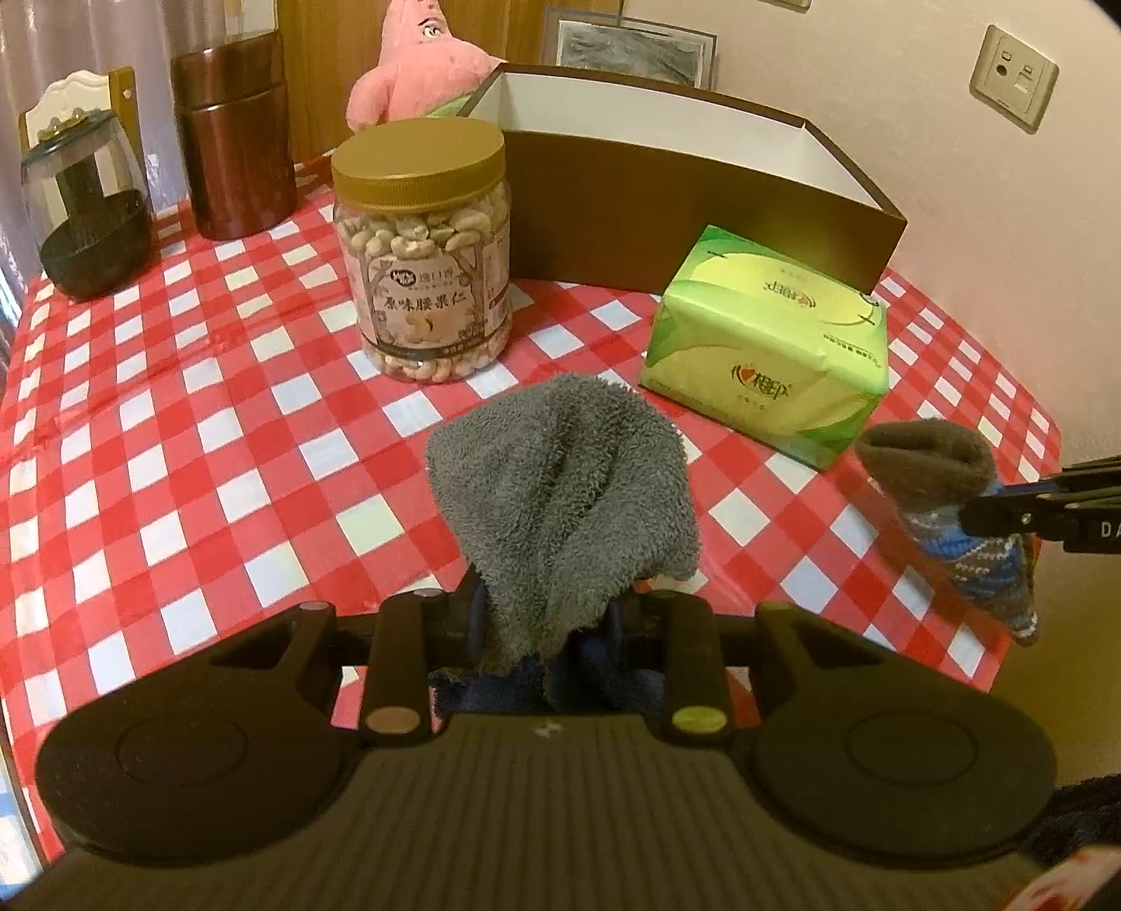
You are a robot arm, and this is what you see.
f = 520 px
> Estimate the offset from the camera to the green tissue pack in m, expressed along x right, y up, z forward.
(0.110, 0.052, 0.252)
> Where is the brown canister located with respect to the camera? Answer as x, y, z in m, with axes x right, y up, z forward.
(-0.266, 0.293, 0.306)
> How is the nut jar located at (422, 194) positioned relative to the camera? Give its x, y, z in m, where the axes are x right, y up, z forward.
(-0.059, 0.116, 0.219)
